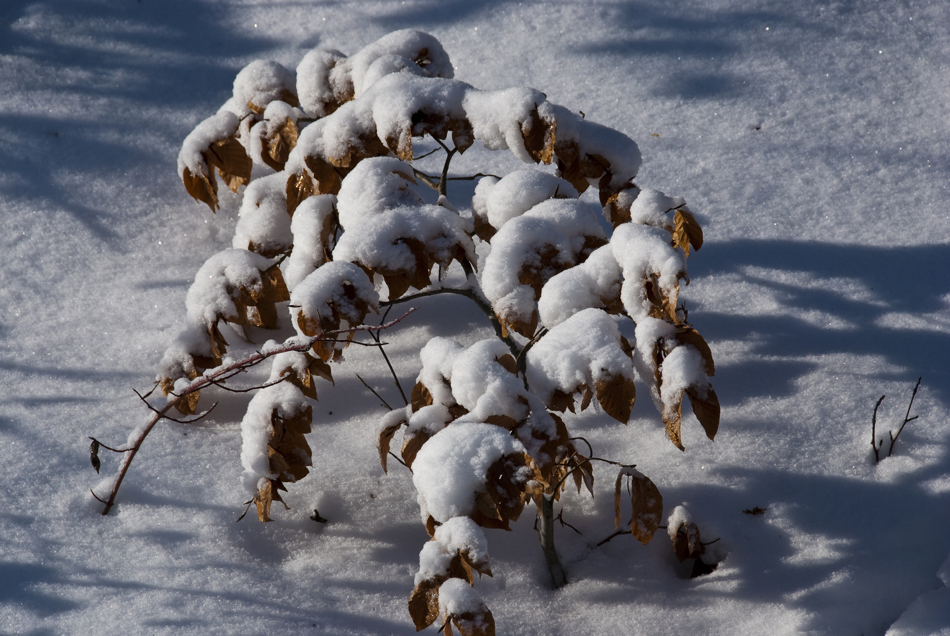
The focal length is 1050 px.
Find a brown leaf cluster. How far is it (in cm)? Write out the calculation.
Pixel: (244, 314)
Endpoints: (176, 409), (280, 272)
Size in pixels = √((280 − 176)² + (409 − 272)²) = 172 px
Physical size ≈ 16.7 cm
Distance = focal length × physical size ÷ size in pixels = 1050 × 16.7 ÷ 172 = 101.9 cm
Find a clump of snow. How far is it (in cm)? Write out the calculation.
Pixel: (394, 220)
Endpoints: (341, 194), (474, 260)
Size in pixels = √((474 − 341)² + (260 − 194)²) = 148 px
Physical size ≈ 12.5 cm
Distance = focal length × physical size ÷ size in pixels = 1050 × 12.5 ÷ 148 = 88.7 cm
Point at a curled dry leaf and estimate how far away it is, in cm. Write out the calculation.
Pixel: (639, 505)
Endpoints: (631, 468), (649, 542)
Size in pixels = √((649 − 631)² + (542 − 468)²) = 76 px
Physical size ≈ 6.6 cm
Distance = focal length × physical size ÷ size in pixels = 1050 × 6.6 ÷ 76 = 91.2 cm
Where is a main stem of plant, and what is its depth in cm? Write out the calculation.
Pixel: (549, 541)
Endpoints: (543, 493), (558, 589)
Size in pixels = √((558 − 543)² + (589 − 493)²) = 97 px
Physical size ≈ 8.8 cm
Distance = focal length × physical size ÷ size in pixels = 1050 × 8.8 ÷ 97 = 95.3 cm
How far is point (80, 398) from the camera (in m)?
1.143
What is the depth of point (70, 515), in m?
1.023
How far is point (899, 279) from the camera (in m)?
1.210
